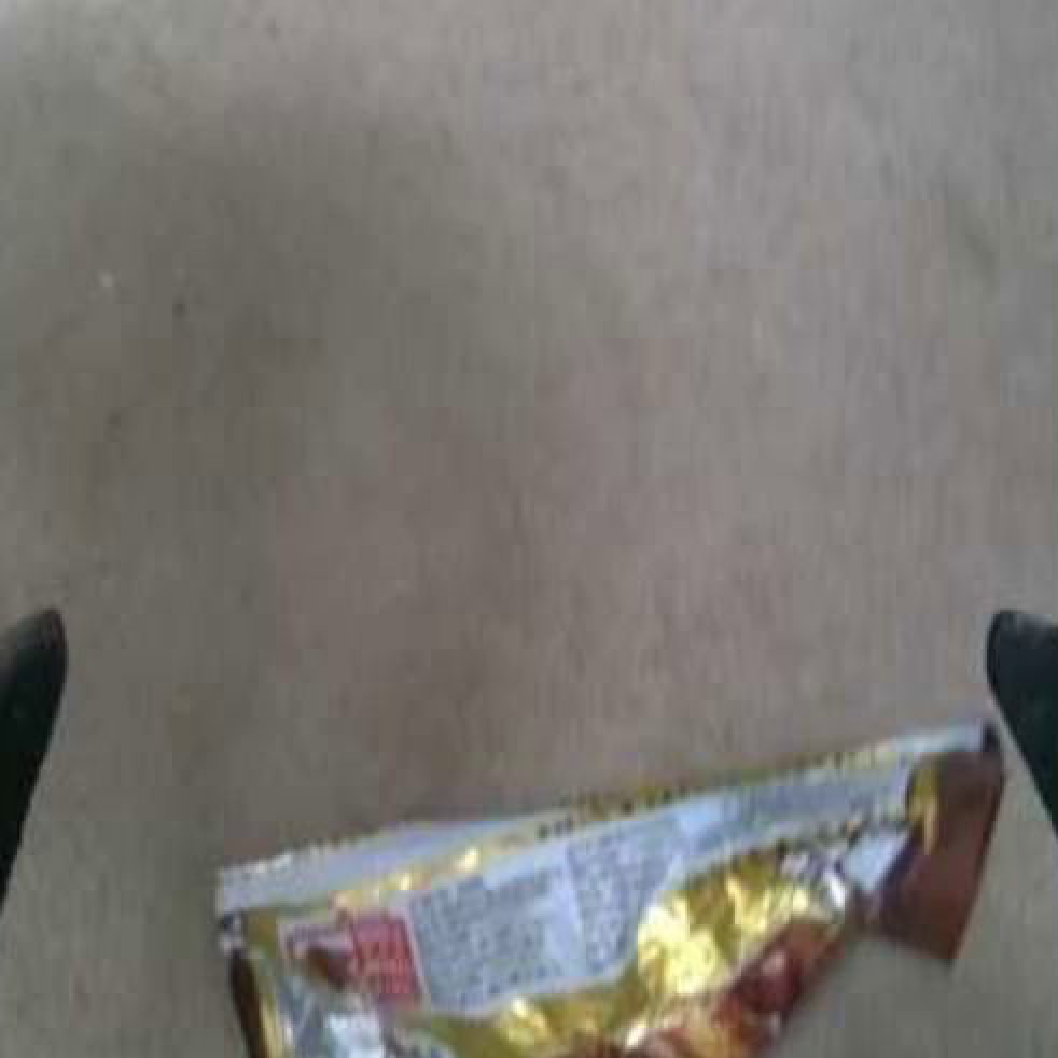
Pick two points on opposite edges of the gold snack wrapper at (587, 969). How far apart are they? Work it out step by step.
Actual size ≈ 19.6 cm
Endpoints: (243, 1030), (973, 901)
Apparent size = √((973 - 243)² + (1030 - 901)²) = 741 px
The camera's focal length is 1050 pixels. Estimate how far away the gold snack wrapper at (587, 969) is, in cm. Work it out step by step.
Depth = focal length × actual size / apparent size = 1050 × 19.6 / 741 = 27.8 cm
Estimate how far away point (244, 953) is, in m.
0.282
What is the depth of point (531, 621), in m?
0.317
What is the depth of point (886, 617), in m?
0.323
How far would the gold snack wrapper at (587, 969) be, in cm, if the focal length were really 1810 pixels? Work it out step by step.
Depth = focal length × actual size / apparent size = 1810 × 19.6 / 741 = 47.9 cm
